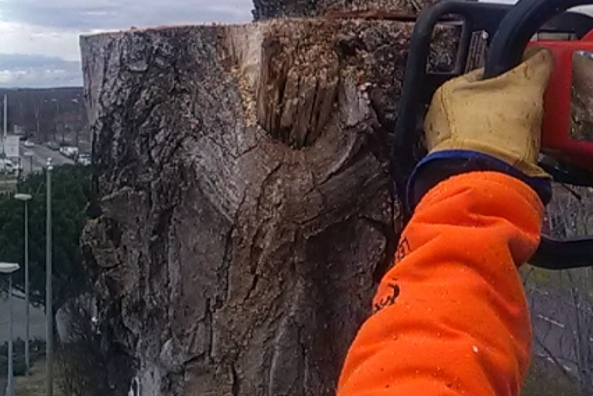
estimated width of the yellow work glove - 0.112 meters
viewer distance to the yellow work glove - 0.694 meters
